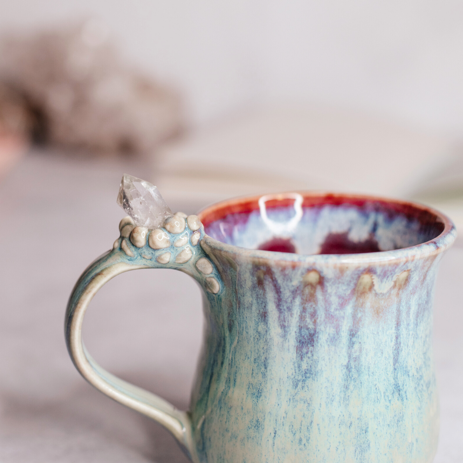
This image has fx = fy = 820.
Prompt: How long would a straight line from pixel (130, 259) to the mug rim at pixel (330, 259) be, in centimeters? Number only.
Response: 6.9

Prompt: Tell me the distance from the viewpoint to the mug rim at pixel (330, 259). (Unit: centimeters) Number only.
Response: 26.2

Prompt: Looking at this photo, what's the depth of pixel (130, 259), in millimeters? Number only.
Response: 280

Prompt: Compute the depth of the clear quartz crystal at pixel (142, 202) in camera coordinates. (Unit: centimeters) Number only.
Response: 28.1

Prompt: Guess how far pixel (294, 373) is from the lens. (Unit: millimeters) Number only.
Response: 274

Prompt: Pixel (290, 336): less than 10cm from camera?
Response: no

